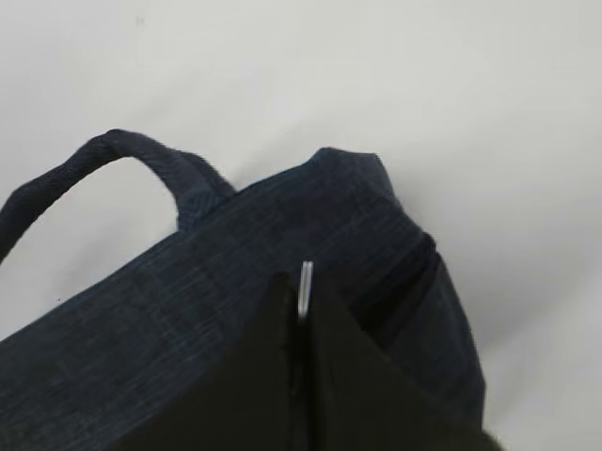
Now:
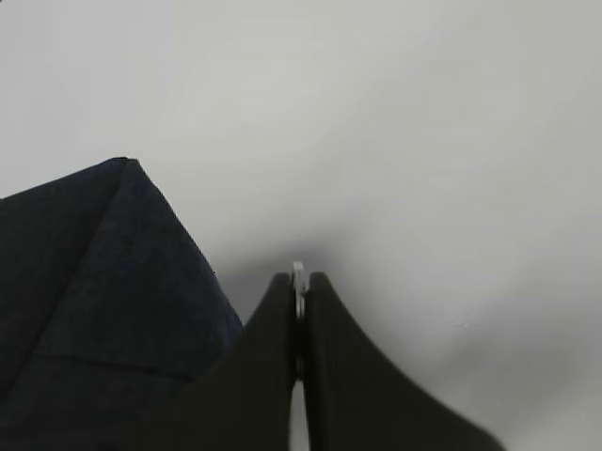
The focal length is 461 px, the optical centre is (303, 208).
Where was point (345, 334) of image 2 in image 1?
on the gripper
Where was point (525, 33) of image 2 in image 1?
out of view
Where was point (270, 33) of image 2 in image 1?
out of view
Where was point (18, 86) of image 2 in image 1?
out of view
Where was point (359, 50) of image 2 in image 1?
out of view
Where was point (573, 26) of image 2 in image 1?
out of view
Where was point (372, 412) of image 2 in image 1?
on the gripper
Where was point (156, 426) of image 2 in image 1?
on the gripper
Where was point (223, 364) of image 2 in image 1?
on the gripper
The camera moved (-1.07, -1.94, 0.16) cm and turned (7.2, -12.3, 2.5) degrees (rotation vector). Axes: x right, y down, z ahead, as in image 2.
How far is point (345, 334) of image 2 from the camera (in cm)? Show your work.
In image 1: it moves with the camera, so can't triangulate
Depth ~ 8.7 cm
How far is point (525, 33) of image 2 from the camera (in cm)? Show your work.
In image 1: out of view, so can't triangulate
Depth ~ 32.3 cm
